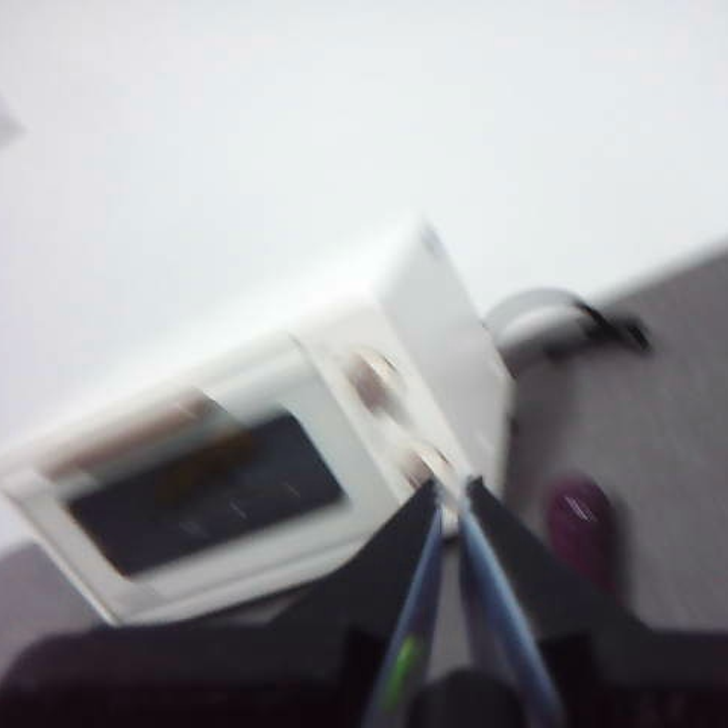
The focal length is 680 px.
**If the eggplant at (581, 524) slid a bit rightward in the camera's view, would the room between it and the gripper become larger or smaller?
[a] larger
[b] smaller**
[a]

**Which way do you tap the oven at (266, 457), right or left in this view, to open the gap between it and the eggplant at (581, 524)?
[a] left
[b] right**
[a]

